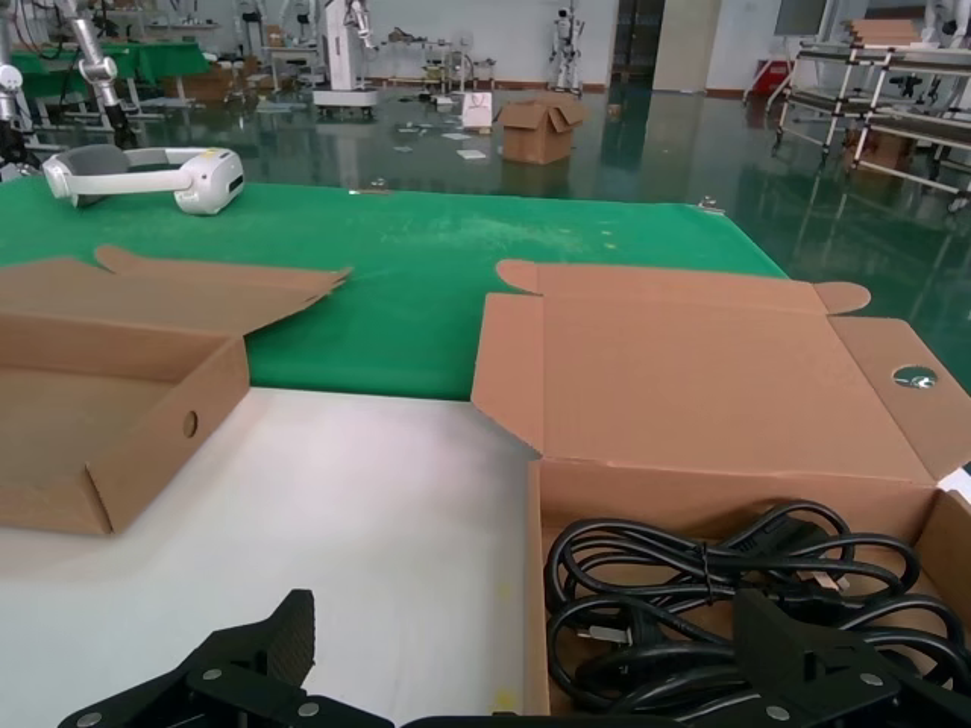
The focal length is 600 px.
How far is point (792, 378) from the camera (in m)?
0.40
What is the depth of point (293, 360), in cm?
50.6
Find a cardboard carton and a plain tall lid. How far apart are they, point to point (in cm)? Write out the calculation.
Cardboard carton: pixel (540, 125), depth ≈ 346.8 cm
Plain tall lid: pixel (642, 367), depth ≈ 40.8 cm
Offset in the image plane ≈ 143.2 cm
Depth offset = 346.8 - 40.8 = 306.0 cm
Total distance = √(offset in the image plane² + depth offset²) = √(143.2² + 306.0²) = 337.8 cm
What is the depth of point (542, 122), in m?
3.46
